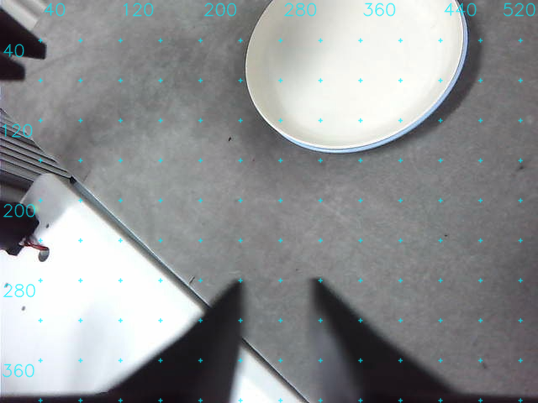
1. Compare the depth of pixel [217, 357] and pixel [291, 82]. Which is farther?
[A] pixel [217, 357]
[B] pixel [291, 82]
B
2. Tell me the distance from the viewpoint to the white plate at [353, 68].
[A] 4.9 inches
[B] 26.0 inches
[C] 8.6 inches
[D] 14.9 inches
D
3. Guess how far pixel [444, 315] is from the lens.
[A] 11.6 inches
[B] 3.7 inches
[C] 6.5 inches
A
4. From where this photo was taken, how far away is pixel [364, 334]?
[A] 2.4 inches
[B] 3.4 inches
B
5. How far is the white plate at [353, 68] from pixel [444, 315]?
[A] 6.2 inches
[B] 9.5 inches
B
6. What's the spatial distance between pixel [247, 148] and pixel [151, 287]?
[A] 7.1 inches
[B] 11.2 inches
A
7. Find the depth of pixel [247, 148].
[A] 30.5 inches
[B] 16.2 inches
B
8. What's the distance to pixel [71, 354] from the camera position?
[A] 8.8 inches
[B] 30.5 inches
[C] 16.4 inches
C
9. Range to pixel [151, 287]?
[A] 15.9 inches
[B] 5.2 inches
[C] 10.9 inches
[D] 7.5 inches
A
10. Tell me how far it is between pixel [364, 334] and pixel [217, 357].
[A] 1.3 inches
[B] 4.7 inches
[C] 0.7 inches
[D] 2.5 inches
A
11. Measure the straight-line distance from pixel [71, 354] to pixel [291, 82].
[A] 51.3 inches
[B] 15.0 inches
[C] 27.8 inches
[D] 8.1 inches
B
